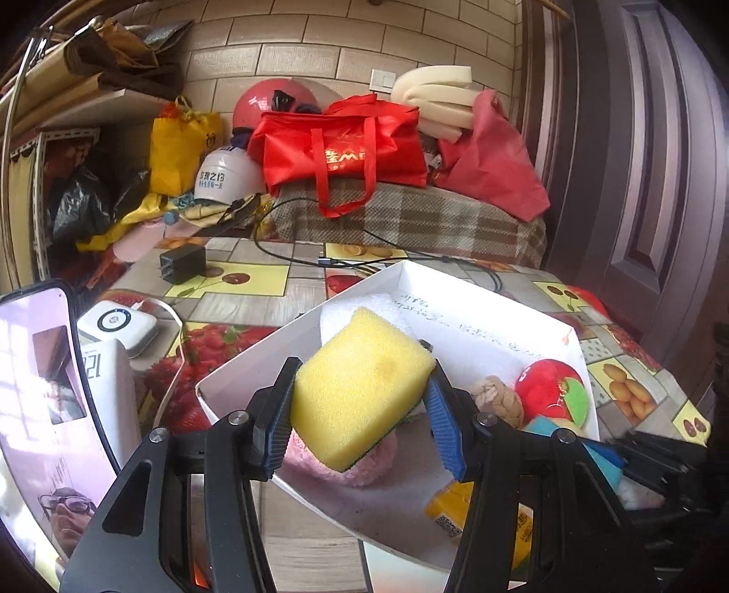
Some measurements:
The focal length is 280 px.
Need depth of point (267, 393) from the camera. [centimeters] Estimated at 9.5 cm.
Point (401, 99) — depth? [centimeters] Roughly 59.9 cm from the viewpoint.
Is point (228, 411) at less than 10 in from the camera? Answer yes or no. yes
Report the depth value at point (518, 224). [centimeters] Roughly 62.6 cm.
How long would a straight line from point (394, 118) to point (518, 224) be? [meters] The distance is about 0.402 m.
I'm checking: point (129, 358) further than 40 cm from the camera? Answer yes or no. no
